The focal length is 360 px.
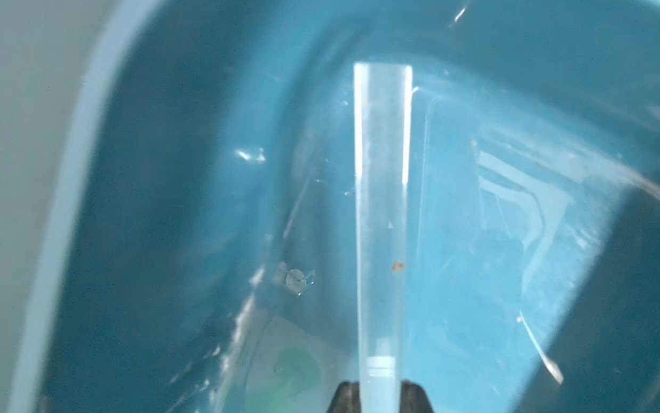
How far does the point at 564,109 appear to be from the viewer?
0.298ft

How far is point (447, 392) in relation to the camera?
0.121 meters

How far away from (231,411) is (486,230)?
0.117 m

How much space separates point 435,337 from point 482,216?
42mm

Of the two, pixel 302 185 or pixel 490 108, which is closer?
pixel 490 108

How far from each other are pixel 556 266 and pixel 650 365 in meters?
0.043

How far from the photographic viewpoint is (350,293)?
0.400 feet

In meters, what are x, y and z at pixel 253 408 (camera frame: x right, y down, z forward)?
(-0.028, 0.073, 0.145)

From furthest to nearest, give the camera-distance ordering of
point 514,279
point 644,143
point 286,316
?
point 286,316 > point 514,279 > point 644,143

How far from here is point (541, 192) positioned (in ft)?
0.326

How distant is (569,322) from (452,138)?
68 millimetres

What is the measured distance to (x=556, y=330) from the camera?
107 mm

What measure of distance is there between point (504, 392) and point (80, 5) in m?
0.187

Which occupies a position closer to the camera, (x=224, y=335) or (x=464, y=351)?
(x=464, y=351)

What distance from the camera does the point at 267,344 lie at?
5.39 inches

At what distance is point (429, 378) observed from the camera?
12.1cm

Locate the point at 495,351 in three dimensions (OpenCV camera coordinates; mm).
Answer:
(56, 46, 114)

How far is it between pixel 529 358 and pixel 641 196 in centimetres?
5.9

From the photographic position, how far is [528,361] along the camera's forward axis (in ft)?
0.364

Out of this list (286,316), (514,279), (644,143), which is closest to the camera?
(644,143)

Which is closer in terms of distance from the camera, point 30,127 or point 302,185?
point 302,185

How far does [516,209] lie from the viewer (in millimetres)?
102

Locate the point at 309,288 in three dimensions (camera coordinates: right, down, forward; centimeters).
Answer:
(-0.6, 2.7, 12.7)
